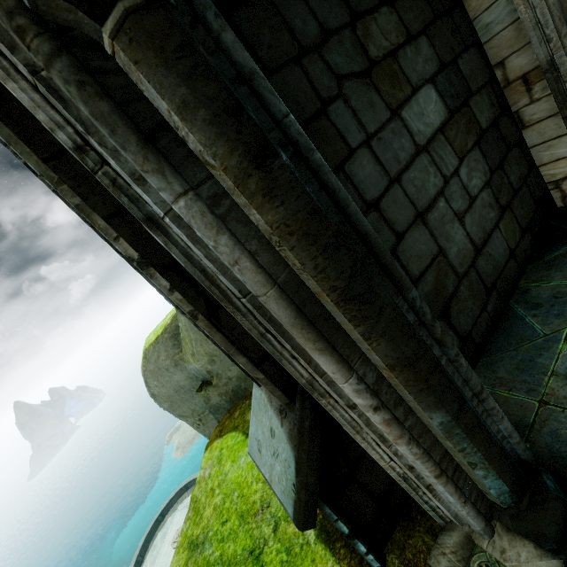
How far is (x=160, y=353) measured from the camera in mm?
4789

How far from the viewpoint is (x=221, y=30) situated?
3.18ft

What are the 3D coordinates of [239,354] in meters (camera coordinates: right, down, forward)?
(-0.25, 0.40, 1.59)

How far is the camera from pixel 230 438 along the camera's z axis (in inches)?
131

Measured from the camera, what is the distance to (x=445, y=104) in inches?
97.7

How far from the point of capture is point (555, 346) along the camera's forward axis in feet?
7.25

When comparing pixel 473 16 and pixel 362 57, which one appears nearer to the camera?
pixel 362 57

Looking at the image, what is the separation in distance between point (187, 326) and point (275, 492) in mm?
2625

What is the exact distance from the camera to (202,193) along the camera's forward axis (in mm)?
946

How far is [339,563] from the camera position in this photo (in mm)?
2031

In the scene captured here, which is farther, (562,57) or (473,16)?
(473,16)

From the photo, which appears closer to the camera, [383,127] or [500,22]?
[383,127]

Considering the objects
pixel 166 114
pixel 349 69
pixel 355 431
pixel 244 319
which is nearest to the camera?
pixel 166 114

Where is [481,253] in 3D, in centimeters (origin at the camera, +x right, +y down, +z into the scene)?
(183, -27, 262)

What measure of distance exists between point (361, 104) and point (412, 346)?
1805 millimetres

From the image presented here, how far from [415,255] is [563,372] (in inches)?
52.1

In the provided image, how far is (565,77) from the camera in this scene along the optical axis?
2.55 m

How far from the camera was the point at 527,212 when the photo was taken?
9.87 ft

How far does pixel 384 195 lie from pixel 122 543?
83.4 meters

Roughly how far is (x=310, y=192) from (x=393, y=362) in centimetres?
76

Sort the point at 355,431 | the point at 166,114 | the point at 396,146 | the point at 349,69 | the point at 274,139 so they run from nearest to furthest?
the point at 166,114
the point at 274,139
the point at 355,431
the point at 349,69
the point at 396,146

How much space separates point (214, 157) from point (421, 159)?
6.70ft

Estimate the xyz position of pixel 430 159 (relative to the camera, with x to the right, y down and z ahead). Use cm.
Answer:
(122, -104, 237)
